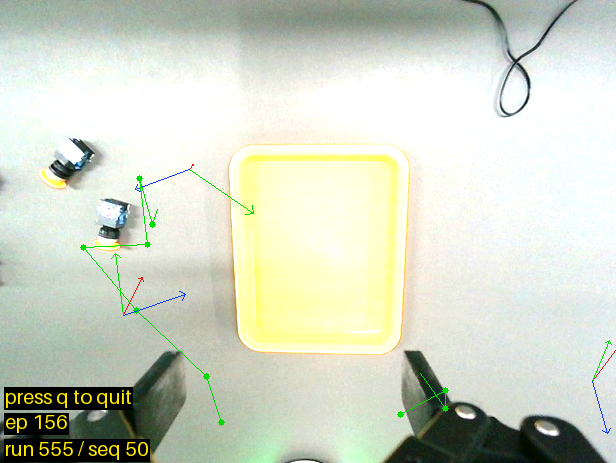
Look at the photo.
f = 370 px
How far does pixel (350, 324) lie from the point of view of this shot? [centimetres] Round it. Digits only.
63

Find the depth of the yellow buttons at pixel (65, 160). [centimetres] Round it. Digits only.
57

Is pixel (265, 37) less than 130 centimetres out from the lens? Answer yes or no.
yes

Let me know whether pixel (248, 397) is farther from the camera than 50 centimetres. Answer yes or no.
yes

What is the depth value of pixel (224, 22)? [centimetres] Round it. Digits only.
54

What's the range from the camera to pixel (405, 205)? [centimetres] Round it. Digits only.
56

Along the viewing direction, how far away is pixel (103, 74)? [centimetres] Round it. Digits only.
57

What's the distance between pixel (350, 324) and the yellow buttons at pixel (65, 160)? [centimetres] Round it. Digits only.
52

